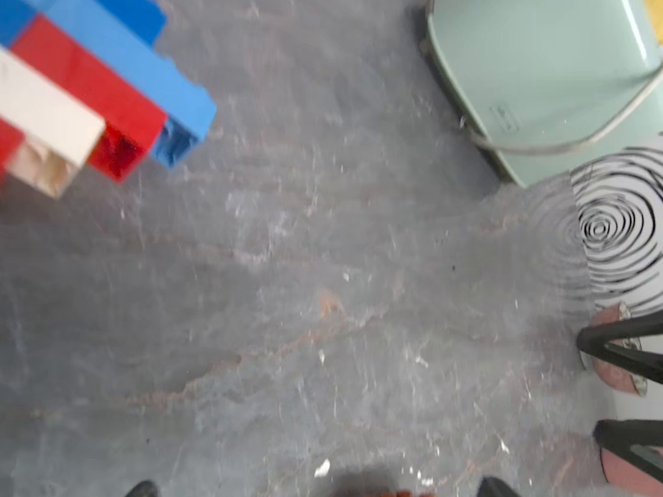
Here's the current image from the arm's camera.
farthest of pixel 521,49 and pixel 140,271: pixel 521,49
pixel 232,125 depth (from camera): 222 millimetres
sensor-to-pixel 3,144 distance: 116 millimetres
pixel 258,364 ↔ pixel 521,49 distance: 352 millimetres
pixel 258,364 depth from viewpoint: 197 millimetres
